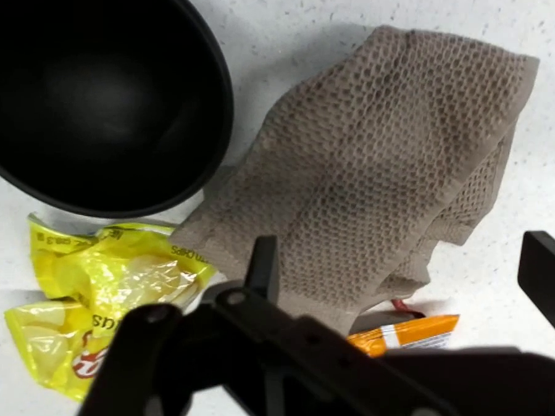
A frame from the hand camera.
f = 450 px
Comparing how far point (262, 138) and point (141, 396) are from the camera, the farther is point (262, 138).
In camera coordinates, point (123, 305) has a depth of 29.5 cm.
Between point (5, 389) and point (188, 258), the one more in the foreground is point (188, 258).
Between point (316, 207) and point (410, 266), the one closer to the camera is point (316, 207).
